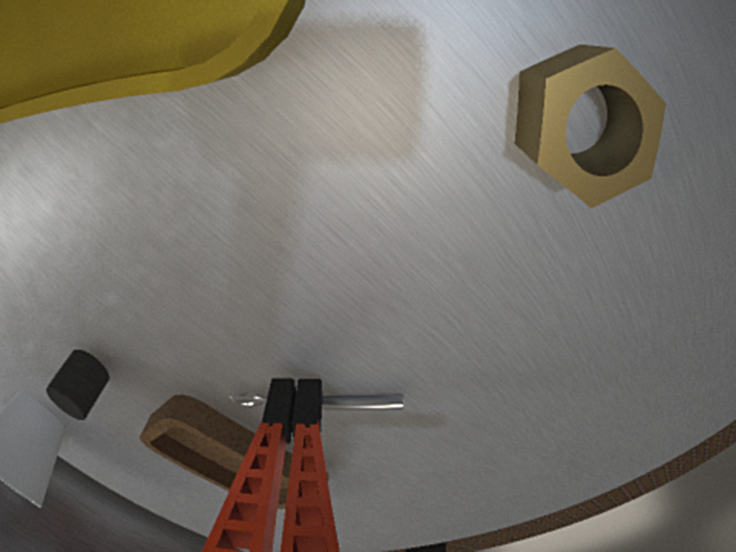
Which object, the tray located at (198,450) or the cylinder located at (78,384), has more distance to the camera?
tray
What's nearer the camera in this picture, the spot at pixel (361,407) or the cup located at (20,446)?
spot at pixel (361,407)
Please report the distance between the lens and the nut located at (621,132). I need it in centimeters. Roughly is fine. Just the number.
7
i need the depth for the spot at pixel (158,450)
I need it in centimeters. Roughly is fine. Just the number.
18
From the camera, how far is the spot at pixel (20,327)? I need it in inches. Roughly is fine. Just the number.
6
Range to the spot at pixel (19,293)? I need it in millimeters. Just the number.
132
